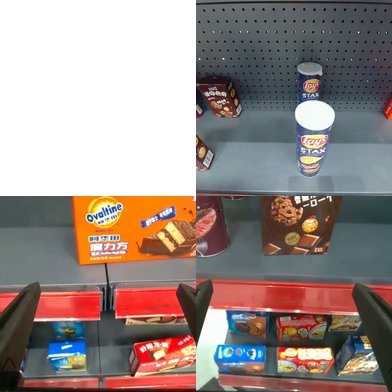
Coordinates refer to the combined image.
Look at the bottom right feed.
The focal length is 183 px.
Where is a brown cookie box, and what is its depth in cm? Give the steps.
Position in the image: (297, 224)
Edge pixels: (261, 225), (333, 225)
Size in pixels = 333 - 261 = 72 px
Physical size: about 8.5 cm
Depth = focal length * physical size / size in pixels = 183 * 8.5 / 72 = 21.6 cm
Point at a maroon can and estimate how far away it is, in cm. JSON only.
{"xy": [201, 224], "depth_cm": 21.4}
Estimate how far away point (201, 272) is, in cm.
23.1
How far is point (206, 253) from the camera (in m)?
0.245
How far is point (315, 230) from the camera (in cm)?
21.6
